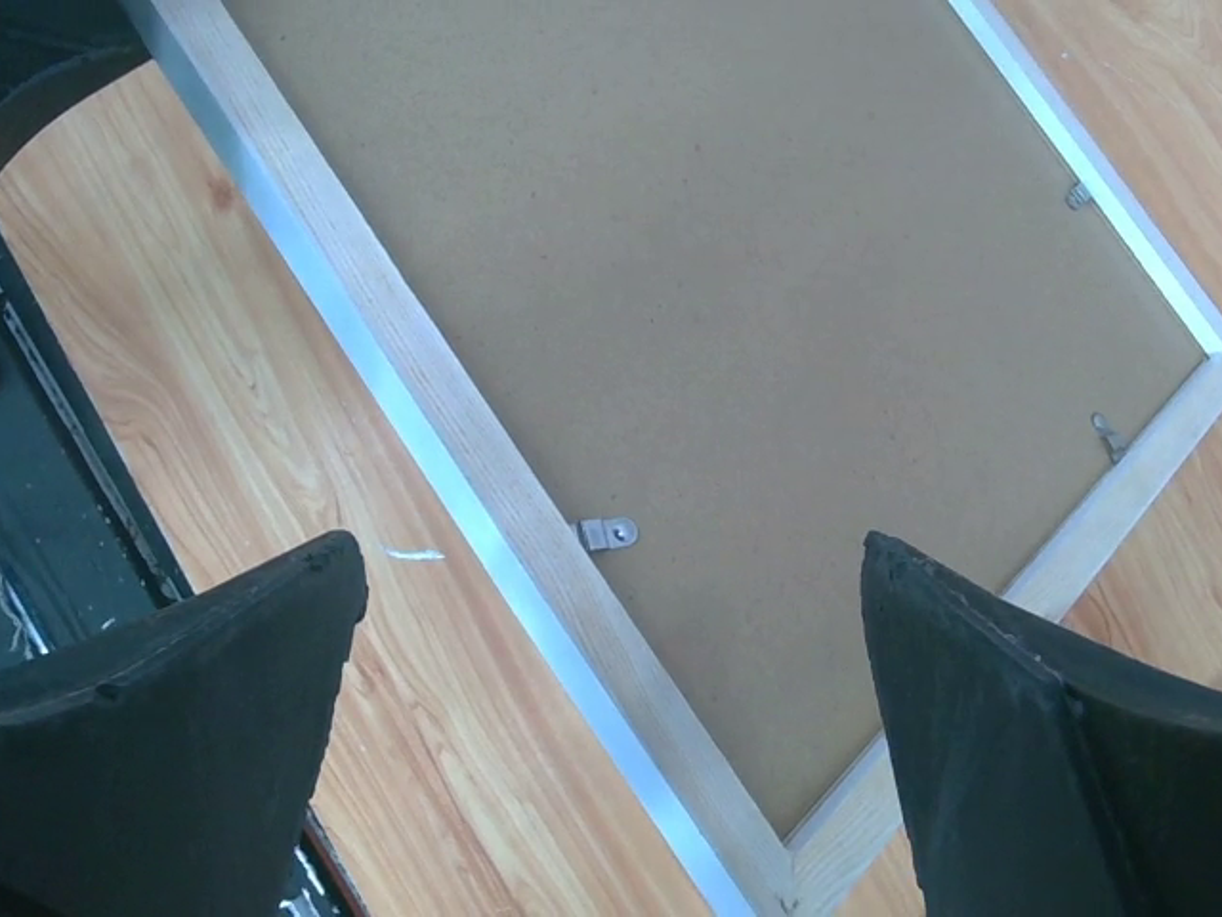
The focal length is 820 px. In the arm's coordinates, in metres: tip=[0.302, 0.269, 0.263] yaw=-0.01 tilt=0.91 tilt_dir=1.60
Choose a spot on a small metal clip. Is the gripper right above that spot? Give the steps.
Small metal clip: pixel (600, 533)
Going straight down, the gripper lands at: (623, 536)
Gap right in the image: about -0.005 m
Gap up in the image: about 0.000 m
Image right, in the arm's axes = (cos(yaw), sin(yaw)) = (cos(-0.01), sin(-0.01)) = (1.000, -0.010)
Image up, in the arm's axes = (-sin(yaw), cos(yaw)) = (0.010, 1.000)
Move = gap right * image right + gap up * image up = -0.005 * (1.000, -0.010) + 0.000 * (0.010, 1.000) = (-0.005, 0.000) m
Goal = tip + move = (0.302, 0.269) + (-0.005, 0.000) = (0.297, 0.269) m
Distance to move = sqrt((-0.005)^2 + 0.000^2) = 0.005 m
Lined up (within 0.02 m)? 0.005 < 0.02, so yes
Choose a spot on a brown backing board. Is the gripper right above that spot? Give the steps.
Brown backing board: pixel (797, 323)
Going straight down, the gripper lands at: (623, 536)
Gap right in the image: about 0.048 m
Gap up in the image: about 0.059 m
Image right, in the arm's axes = (cos(yaw), sin(yaw)) = (cos(-0.01), sin(-0.01)) = (1.000, -0.010)
Image up, in the arm's axes = (-sin(yaw), cos(yaw)) = (0.010, 1.000)
Move = gap right * image right + gap up * image up = 0.048 * (1.000, -0.010) + 0.059 * (0.010, 1.000) = (0.049, 0.059) m
Goal = tip + move = (0.302, 0.269) + (0.049, 0.059) = (0.351, 0.328) m
Distance to move = sqrt(0.049^2 + 0.059^2) = 0.077 m
Lined up (within 0.02 m)? 0.077 >= 0.02, so no
